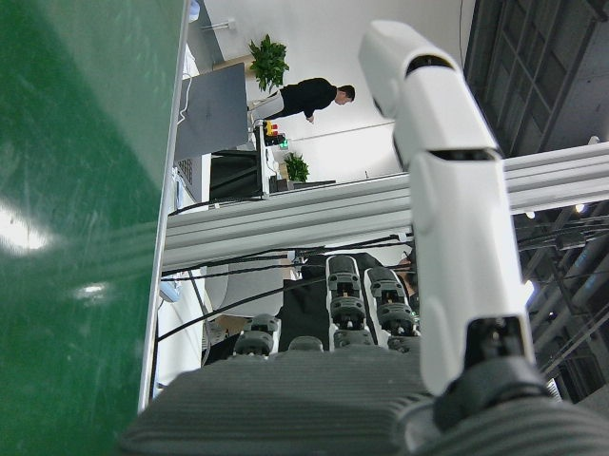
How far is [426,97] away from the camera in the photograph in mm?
91

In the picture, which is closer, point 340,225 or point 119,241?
point 119,241

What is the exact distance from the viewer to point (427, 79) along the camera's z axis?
9.4cm

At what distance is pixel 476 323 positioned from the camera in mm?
72

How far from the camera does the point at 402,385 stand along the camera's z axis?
8.7cm

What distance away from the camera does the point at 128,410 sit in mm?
266

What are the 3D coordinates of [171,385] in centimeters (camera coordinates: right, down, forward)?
(-2.7, 3.2, 9.0)

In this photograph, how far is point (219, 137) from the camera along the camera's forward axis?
1.18m

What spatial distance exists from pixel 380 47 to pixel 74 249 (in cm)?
18.9

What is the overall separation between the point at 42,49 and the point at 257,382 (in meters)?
0.21

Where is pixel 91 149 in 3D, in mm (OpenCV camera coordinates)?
(-125, -48, 258)

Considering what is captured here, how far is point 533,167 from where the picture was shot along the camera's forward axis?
19.53 inches

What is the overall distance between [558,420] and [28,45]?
0.817 ft

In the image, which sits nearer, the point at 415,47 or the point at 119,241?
the point at 415,47

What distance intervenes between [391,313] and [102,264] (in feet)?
0.54

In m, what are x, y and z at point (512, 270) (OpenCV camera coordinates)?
(0.035, 0.007, 0.074)

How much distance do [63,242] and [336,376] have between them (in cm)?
18.0

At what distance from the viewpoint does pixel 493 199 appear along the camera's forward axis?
7.8 centimetres

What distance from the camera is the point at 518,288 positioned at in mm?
74

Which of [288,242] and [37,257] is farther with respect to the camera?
[288,242]

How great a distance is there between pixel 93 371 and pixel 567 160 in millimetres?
508

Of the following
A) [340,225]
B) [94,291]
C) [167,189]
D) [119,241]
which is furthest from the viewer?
[340,225]

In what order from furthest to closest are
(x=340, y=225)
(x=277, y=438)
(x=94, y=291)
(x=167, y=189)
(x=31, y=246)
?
(x=340, y=225) → (x=167, y=189) → (x=94, y=291) → (x=31, y=246) → (x=277, y=438)
